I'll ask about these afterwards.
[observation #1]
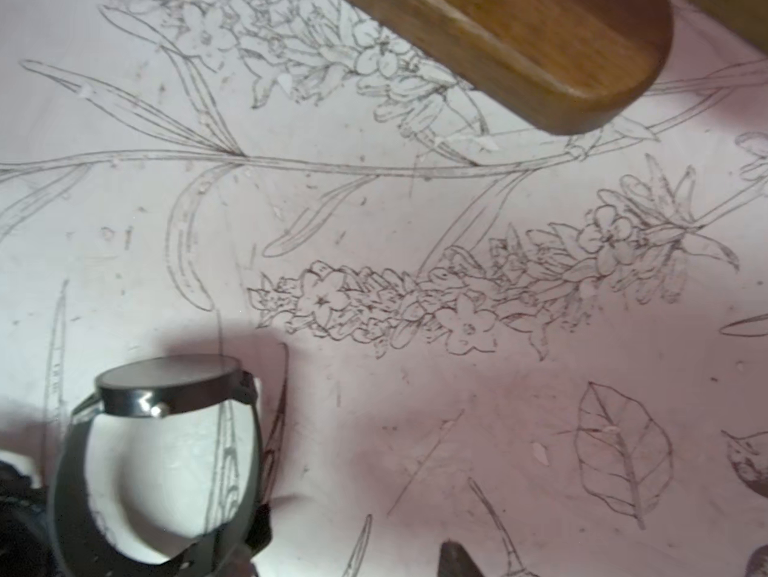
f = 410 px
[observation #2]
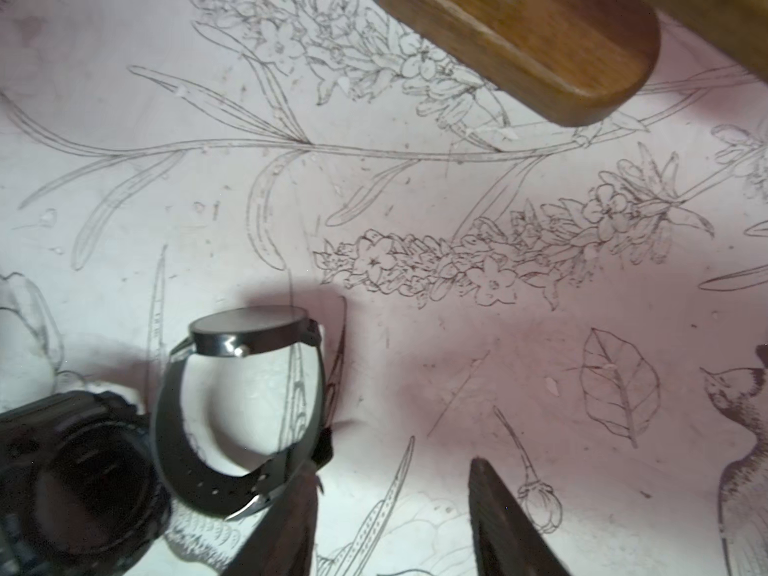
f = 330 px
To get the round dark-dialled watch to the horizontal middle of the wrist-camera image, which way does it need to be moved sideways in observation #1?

right

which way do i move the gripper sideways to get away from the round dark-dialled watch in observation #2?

right

